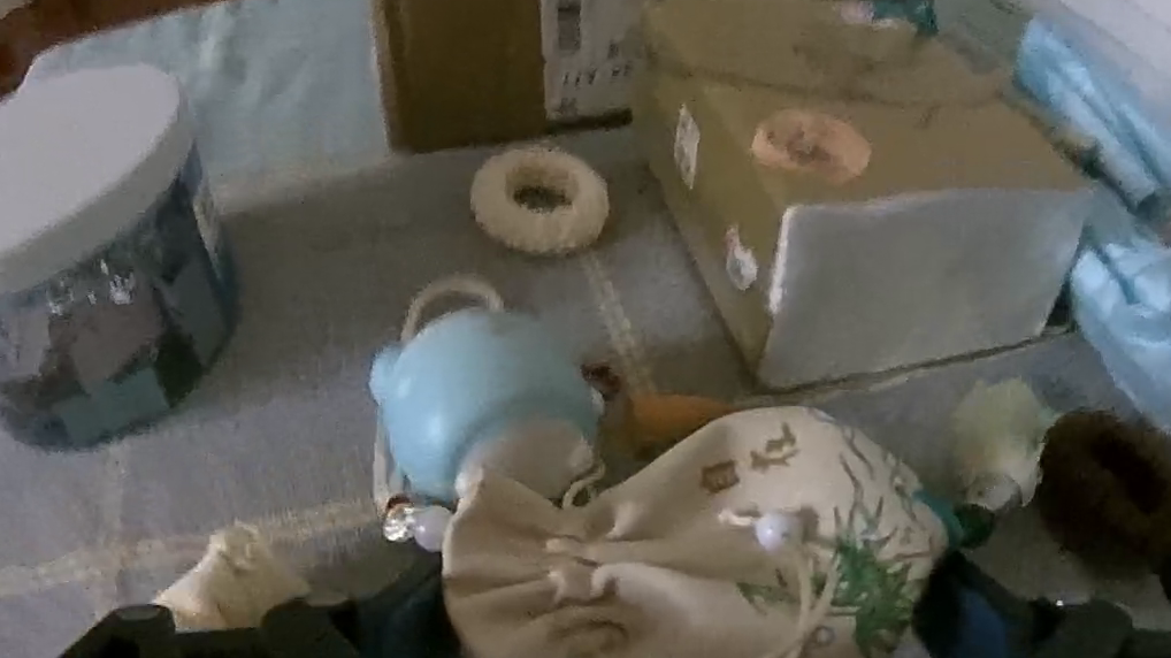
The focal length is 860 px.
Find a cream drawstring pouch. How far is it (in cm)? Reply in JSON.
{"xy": [710, 557], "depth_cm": 12.3}
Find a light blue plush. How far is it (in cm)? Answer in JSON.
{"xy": [480, 396], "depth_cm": 16.5}
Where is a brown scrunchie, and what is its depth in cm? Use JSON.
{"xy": [1112, 488], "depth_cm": 18.9}
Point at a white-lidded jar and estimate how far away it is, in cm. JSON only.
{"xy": [66, 258], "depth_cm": 15.8}
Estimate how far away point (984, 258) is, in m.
0.212
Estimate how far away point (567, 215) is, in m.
0.255
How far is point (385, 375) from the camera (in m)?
0.181
